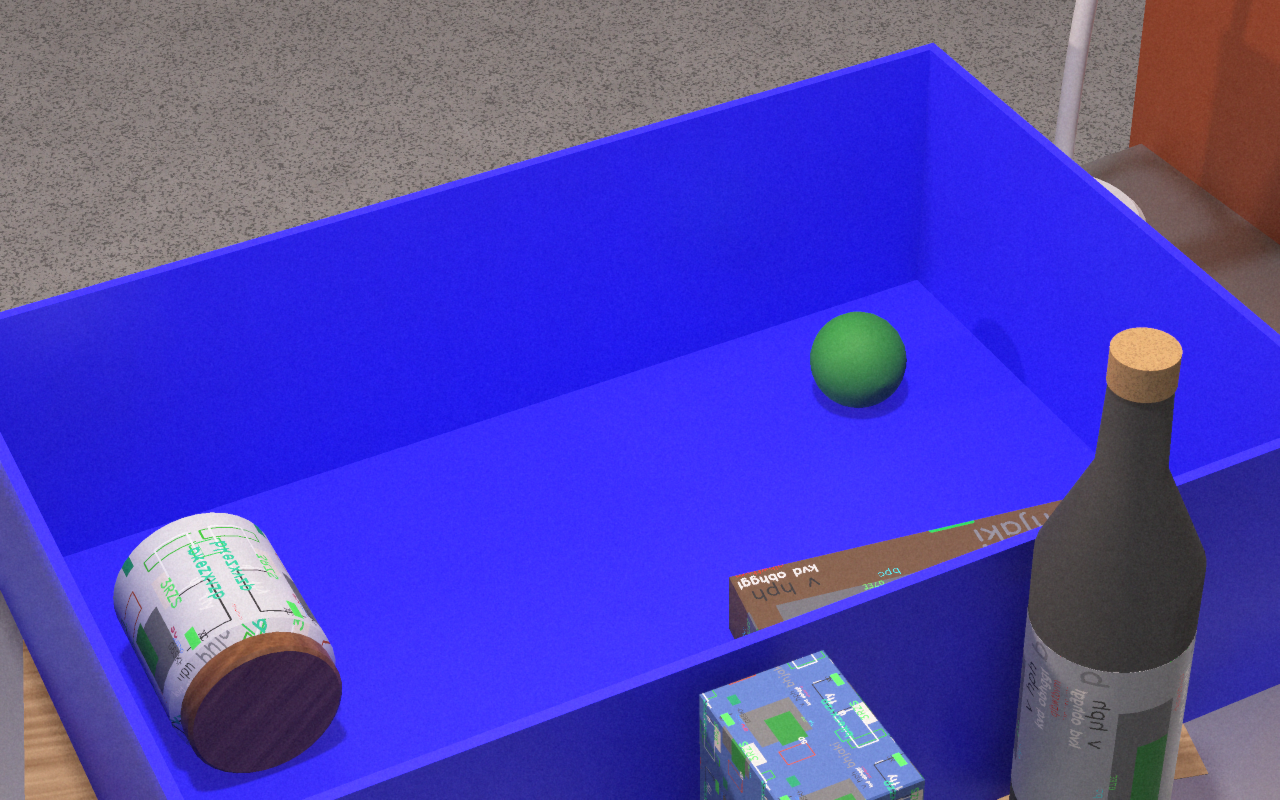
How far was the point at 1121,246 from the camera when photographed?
140.3 centimetres

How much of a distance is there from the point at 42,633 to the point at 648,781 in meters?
0.34

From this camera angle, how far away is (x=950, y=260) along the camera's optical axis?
1585mm

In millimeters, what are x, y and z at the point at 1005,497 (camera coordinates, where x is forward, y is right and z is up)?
(1466, 207, -55)

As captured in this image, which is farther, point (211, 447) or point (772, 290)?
point (772, 290)

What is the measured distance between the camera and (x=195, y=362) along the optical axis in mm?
1410

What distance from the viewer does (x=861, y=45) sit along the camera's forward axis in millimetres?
3092

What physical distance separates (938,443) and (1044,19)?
67.94 inches

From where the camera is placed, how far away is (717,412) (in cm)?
153.2

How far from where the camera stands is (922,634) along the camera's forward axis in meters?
1.19

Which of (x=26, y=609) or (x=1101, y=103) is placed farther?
(x=1101, y=103)

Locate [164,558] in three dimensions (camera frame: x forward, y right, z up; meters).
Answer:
(1.314, -0.241, -0.080)

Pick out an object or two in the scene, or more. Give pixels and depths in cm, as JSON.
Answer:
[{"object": "ball", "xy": [858, 359], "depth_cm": 149.5}]

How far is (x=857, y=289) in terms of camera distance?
5.294 ft

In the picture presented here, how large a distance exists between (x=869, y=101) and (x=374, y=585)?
16.17 inches

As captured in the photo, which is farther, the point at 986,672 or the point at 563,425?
the point at 563,425

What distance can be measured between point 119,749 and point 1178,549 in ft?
1.57

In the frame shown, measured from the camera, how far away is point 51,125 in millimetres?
2987
